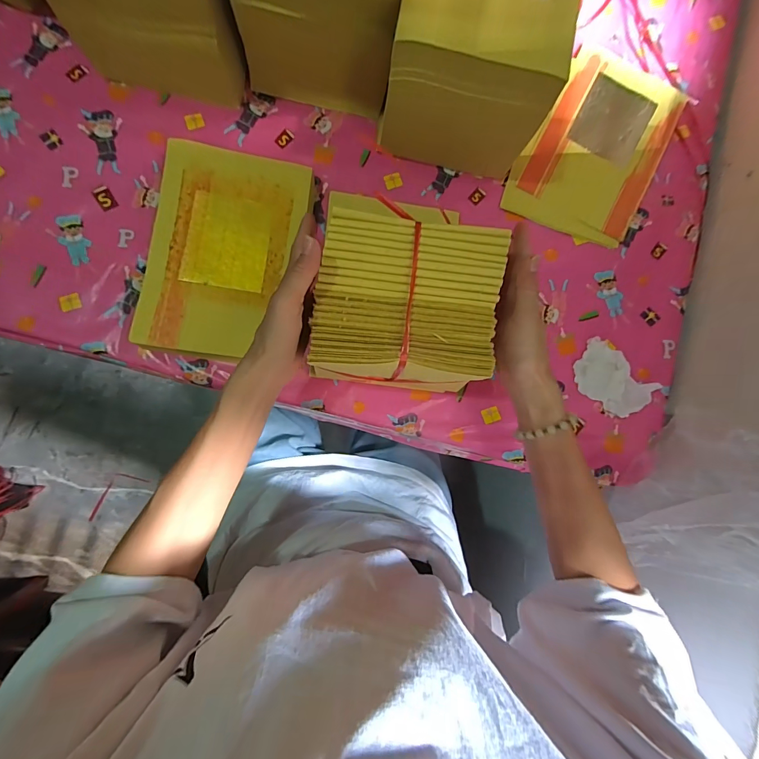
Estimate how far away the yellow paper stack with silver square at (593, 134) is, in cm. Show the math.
Endpoints: (635, 67), (554, 231)
Physical size ≈ 24.1 cm
Apparent size = √((635 − 554)² + (231 − 67)²) = 183 px
Focal length ≈ 380 px
Distance from the camera = focal length × physical size / apparent size = 380 × 24.1 / 183 = 50.0 cm
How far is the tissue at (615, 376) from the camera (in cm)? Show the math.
Endpoints: (584, 350), (648, 404)
Physical size ≈ 10.3 cm
Apparent size = √((648 − 584)² + (404 − 350)²) = 84 px
Distance from the camera = focal length × physical size / apparent size = 380 × 10.3 / 84 = 46.6 cm
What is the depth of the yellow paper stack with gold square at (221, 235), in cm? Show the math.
Endpoints: (245, 153), (203, 356)
Physical size ≈ 23.6 cm
Apparent size = √((245 − 203)² + (356 − 153)²) = 207 px
Distance from the camera = focal length × physical size / apparent size = 380 × 23.6 / 207 = 43.3 cm
